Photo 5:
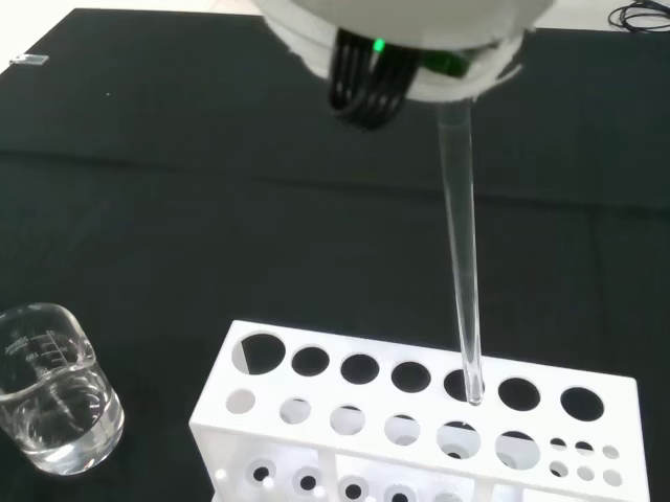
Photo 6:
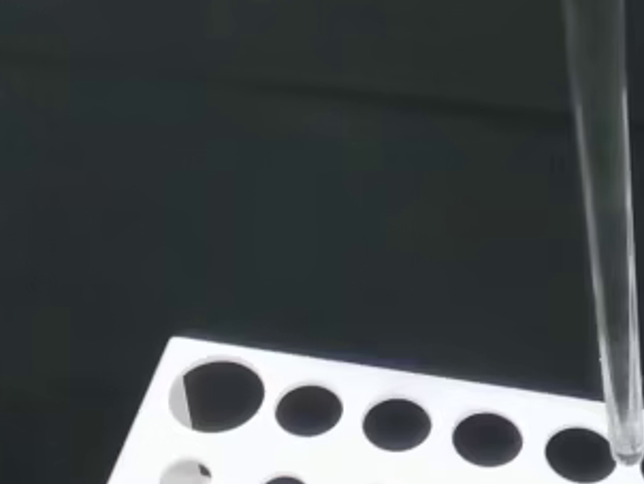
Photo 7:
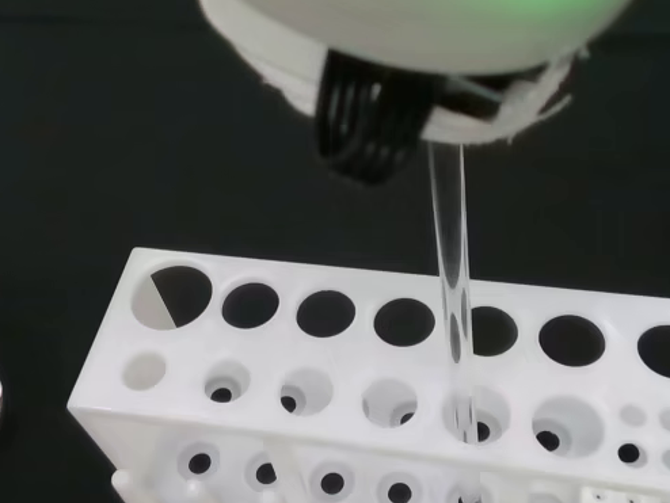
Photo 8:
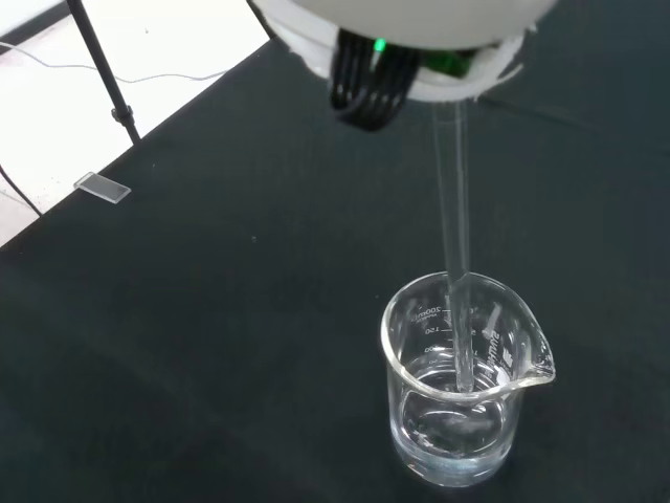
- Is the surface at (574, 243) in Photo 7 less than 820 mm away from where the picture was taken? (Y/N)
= Y
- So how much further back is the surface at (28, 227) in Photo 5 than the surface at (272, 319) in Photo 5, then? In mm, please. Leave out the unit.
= 95
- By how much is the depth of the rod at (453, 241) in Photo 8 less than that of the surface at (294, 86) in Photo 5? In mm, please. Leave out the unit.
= 313
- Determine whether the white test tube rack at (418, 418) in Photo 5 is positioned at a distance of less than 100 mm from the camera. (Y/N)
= N
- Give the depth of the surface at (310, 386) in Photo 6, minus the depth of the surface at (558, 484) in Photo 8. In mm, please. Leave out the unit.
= 115
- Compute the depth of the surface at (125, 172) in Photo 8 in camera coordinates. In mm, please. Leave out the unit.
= 531
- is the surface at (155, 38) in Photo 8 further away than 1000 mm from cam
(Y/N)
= Y
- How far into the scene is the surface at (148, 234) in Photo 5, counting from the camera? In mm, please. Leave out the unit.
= 580
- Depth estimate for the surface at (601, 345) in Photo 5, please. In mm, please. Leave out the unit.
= 467
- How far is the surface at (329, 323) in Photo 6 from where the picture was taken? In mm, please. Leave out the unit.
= 565
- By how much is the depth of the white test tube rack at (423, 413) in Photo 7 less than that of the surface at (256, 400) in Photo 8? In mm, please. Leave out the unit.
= 104
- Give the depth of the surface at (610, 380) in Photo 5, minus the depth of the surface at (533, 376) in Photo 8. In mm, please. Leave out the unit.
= 78
